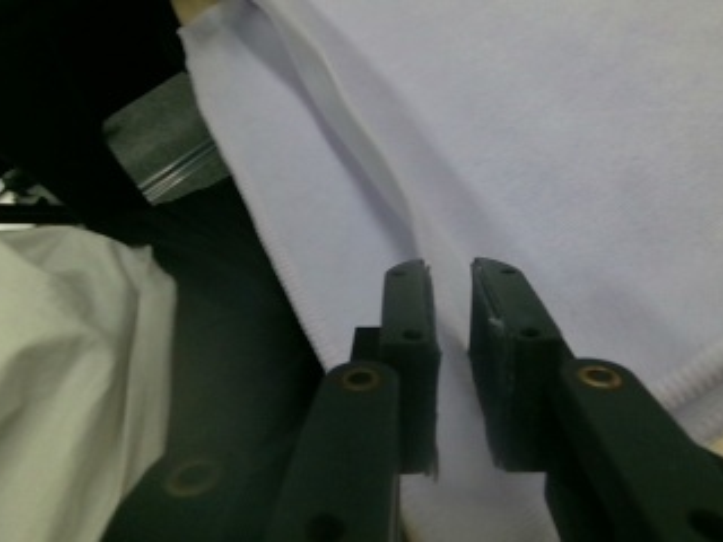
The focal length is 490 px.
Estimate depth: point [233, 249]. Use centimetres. That's 32.7 centimetres.
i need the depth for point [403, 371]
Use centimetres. Approximately 7.8 centimetres.
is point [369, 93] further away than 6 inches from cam Yes.
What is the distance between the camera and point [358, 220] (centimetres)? I'd estimate 19.5 centimetres.
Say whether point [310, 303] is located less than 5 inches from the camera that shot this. No.
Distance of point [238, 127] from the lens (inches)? Estimated at 10.0 inches.
